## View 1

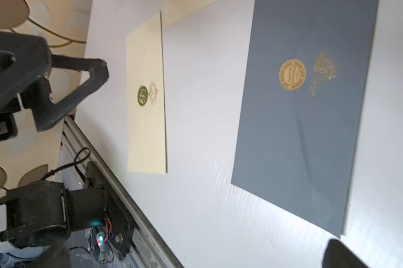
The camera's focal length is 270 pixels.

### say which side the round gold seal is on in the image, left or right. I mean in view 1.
right

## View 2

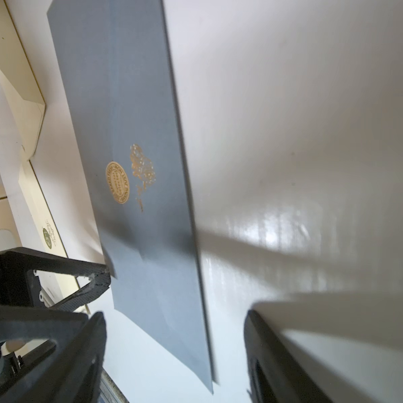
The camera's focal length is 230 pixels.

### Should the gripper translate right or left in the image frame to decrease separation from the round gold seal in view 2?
left

